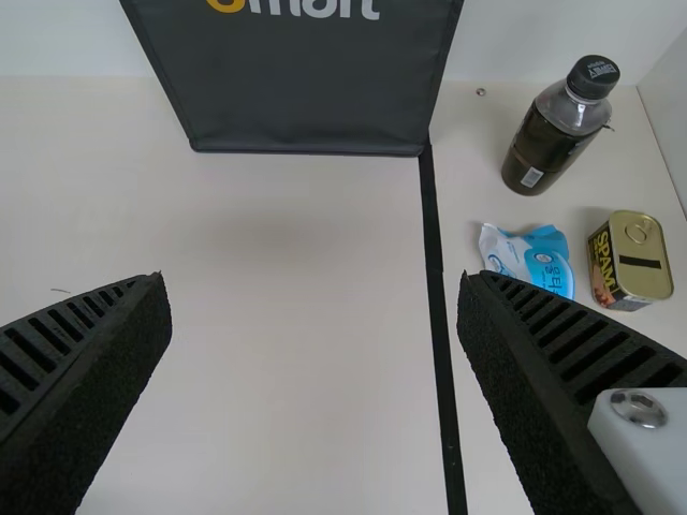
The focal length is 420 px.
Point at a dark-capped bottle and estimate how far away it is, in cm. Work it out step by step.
Location: (546, 140)
Edges: (504, 181), (617, 66)
Span in the image = sqrt((617 - 504)^2 + (181 - 66)^2) = 161 px
Physical span ≈ 16.7 cm
Distance = focal length * physical span / span in the image = 420 * 16.7 / 161 = 43.6 cm
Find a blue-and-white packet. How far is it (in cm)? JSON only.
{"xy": [538, 259], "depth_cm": 41.2}
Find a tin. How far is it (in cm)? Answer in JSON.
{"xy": [634, 263], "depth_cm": 42.7}
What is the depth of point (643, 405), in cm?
6.1
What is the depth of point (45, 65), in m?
0.572
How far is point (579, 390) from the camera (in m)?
0.071
